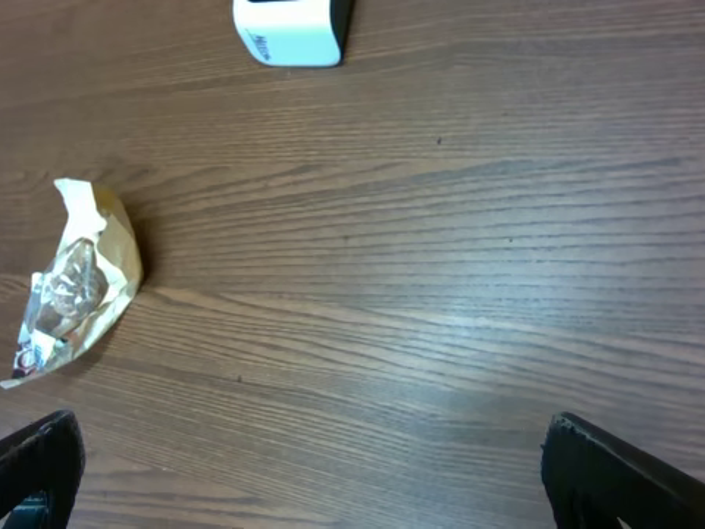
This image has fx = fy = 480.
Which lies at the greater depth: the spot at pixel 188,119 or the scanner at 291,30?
The spot at pixel 188,119.

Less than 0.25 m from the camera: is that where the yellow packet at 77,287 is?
No.

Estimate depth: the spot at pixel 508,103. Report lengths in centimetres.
37.8 cm.

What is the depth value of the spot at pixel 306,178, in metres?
0.419 m.

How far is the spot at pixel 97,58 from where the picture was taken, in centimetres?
52.3 cm.

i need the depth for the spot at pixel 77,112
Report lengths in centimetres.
51.9 cm.

